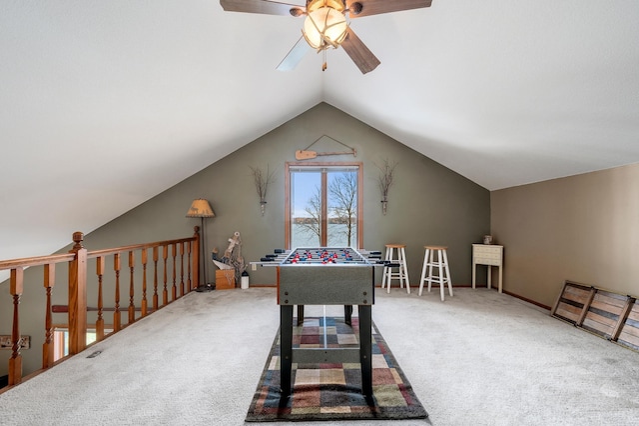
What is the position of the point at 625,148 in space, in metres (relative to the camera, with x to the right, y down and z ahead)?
(2.52, -0.53, 2.43)

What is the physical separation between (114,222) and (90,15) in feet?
12.0

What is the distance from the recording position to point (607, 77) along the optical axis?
6.15ft

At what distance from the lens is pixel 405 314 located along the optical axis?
3271mm

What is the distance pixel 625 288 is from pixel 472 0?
2.81 m

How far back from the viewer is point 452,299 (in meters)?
3.90

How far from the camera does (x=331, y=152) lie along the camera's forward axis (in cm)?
468

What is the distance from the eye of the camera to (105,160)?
293 centimetres

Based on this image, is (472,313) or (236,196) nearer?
(472,313)

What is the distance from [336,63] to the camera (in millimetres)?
3373

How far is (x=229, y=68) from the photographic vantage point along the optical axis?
2.75 meters

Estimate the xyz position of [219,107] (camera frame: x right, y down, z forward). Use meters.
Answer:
(-1.10, -1.15, 3.23)

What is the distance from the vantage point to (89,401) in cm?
169

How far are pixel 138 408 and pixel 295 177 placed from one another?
3.60m

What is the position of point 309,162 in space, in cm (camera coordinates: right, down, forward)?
(-17, -80, 468)

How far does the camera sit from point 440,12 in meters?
2.10

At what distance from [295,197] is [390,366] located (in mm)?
3099

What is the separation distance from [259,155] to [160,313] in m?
2.59

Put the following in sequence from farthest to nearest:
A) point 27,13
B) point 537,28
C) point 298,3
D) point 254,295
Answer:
1. point 254,295
2. point 298,3
3. point 537,28
4. point 27,13

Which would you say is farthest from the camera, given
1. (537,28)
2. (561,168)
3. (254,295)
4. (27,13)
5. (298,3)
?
(254,295)

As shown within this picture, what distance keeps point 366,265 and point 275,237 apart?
9.82 feet

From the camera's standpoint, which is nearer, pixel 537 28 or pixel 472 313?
pixel 537 28

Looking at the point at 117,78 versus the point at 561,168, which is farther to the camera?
the point at 561,168
